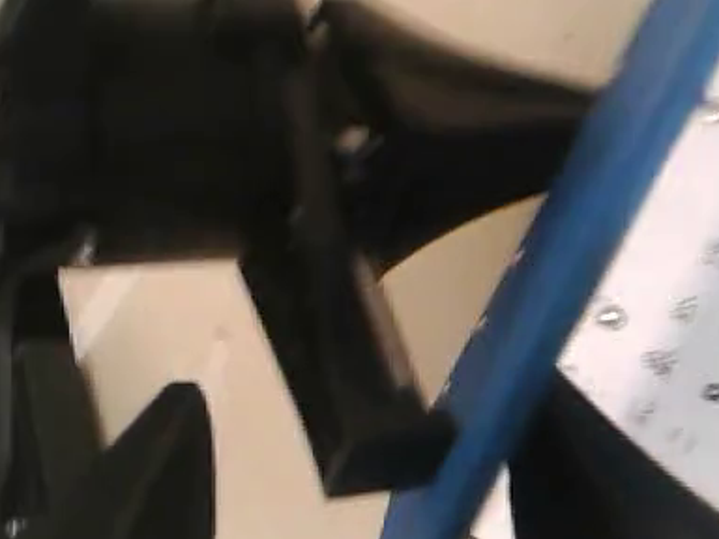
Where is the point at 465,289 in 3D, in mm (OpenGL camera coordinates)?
(30, -6, -265)

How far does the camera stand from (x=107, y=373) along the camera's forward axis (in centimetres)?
40.3

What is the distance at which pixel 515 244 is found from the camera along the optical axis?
10.00 inches

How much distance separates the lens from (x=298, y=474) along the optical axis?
30.3 centimetres

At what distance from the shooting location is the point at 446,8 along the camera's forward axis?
0.29m

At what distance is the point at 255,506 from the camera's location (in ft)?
1.03

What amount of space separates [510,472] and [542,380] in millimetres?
13

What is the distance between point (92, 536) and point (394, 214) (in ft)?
0.33

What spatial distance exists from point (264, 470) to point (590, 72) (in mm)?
168

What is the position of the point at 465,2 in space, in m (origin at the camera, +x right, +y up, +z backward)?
(0.033, 0.083, -0.283)

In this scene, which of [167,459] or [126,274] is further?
[126,274]

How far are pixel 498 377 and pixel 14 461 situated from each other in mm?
307

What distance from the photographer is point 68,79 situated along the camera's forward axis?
154mm

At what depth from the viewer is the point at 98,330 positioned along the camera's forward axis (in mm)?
416

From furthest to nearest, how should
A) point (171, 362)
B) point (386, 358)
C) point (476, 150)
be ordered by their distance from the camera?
1. point (171, 362)
2. point (476, 150)
3. point (386, 358)

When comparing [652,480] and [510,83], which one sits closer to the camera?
[652,480]

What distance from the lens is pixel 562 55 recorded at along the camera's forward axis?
25.3 centimetres

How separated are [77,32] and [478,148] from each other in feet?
0.24

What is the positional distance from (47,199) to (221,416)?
0.19m

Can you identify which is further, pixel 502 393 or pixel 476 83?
pixel 476 83

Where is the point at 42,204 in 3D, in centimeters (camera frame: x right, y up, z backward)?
(-5.5, 1.1, -15.9)

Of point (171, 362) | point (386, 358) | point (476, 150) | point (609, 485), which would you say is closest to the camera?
point (609, 485)

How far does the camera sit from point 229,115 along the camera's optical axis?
16.4cm
